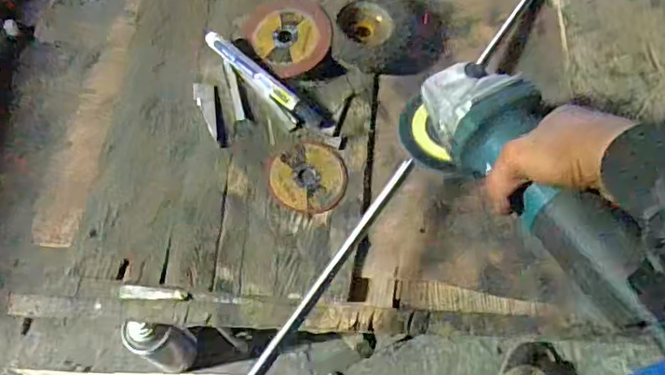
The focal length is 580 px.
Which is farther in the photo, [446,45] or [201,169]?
[446,45]

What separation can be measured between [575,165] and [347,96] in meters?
0.254

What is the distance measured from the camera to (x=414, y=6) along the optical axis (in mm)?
625

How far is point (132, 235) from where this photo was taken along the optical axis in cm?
49.2

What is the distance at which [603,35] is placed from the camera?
24.44 inches

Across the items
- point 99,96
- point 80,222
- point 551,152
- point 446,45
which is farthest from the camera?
point 446,45

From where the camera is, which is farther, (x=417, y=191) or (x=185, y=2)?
(x=185, y=2)

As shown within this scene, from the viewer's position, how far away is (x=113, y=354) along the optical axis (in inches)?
34.45

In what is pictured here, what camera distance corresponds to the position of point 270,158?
533 mm

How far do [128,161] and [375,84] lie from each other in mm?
249

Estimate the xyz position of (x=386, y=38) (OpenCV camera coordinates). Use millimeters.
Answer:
(54, -150, 583)

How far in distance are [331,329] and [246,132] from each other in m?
0.194

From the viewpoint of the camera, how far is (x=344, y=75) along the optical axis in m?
0.568

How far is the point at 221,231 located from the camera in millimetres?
506

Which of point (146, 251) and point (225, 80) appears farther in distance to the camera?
point (225, 80)

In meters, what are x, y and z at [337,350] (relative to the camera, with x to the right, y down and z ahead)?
(0.007, 0.242, 0.863)

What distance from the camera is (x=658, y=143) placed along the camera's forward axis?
57.7cm

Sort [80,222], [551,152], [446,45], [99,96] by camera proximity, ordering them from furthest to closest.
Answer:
1. [446,45]
2. [99,96]
3. [80,222]
4. [551,152]

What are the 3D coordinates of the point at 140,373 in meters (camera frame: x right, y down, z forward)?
(-0.294, 0.284, 0.882)

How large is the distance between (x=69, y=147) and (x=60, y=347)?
1.537ft

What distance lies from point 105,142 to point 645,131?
52.2 centimetres

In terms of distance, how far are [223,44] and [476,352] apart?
22.90 inches

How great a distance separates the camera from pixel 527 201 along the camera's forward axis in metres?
0.410
